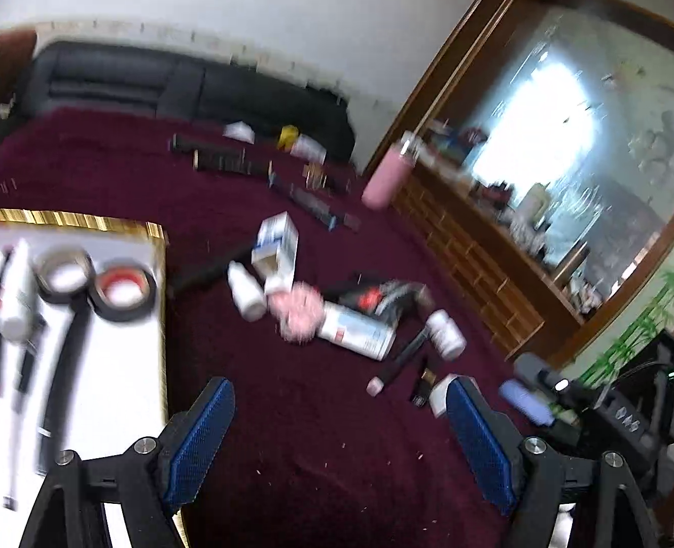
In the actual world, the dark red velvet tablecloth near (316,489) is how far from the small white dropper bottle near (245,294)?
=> 18.1 cm
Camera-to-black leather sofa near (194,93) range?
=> 112.8 cm
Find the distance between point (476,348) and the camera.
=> 45.3 cm
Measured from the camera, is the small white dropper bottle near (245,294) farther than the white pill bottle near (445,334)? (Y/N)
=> N
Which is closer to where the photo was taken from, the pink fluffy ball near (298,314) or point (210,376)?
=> Point (210,376)
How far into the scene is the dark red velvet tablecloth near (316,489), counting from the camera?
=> 18.7 cm
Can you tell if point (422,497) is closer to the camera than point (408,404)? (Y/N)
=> Y
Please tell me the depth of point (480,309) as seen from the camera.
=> 102.3 cm
